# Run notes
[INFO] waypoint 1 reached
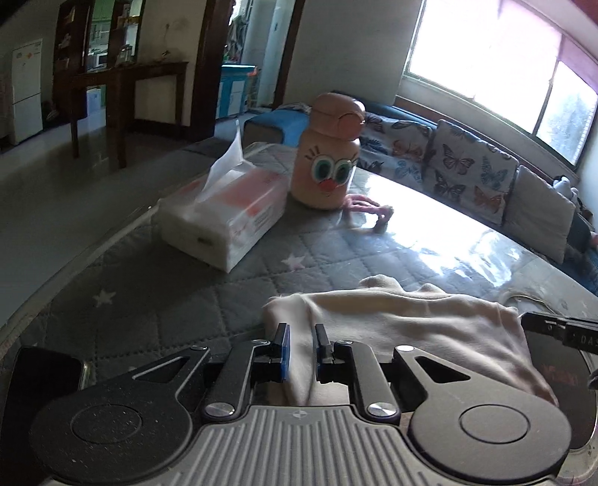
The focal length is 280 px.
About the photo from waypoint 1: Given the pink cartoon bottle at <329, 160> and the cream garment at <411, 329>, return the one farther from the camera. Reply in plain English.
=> Farther: the pink cartoon bottle
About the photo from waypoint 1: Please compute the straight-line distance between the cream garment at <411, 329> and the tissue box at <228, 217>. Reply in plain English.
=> It comes to 182 mm.
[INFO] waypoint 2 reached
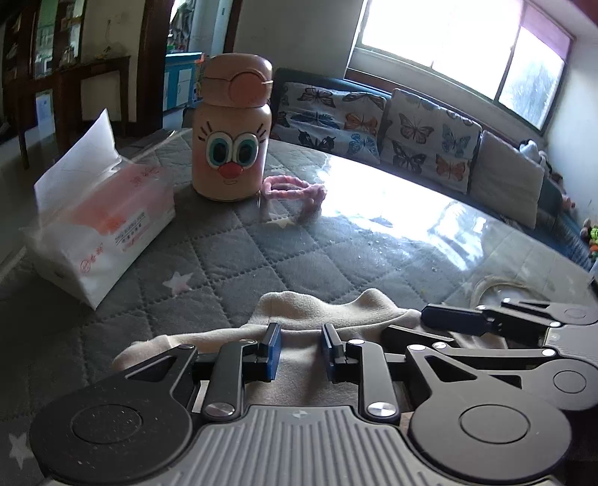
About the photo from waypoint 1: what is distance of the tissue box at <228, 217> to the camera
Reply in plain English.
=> About 230 mm.
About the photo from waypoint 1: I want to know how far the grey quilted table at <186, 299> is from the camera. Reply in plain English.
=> About 225 mm from the camera.
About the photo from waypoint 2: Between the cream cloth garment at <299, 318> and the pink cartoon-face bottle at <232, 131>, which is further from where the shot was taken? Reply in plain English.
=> Farther: the pink cartoon-face bottle
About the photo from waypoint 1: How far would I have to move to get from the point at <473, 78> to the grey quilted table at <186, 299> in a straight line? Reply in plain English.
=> Looks like 2870 mm.
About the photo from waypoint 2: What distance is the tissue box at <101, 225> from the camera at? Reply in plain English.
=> 153 mm or so.
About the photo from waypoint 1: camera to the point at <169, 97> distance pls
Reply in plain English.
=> Depth: 2065 mm.
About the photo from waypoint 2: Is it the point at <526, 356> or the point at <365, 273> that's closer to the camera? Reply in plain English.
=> That would be the point at <526, 356>.
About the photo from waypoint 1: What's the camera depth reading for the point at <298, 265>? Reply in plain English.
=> Its depth is about 286 mm.
